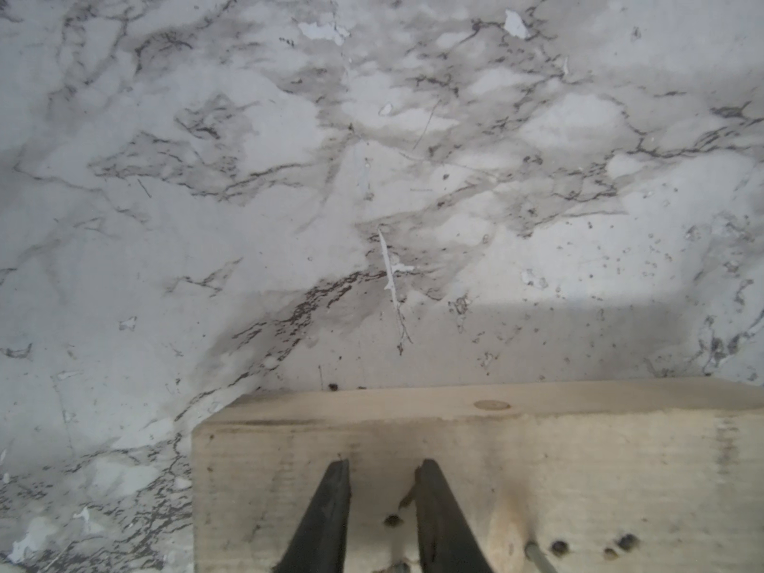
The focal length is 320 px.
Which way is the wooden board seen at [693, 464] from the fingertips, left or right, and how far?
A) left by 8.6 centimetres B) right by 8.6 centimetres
B
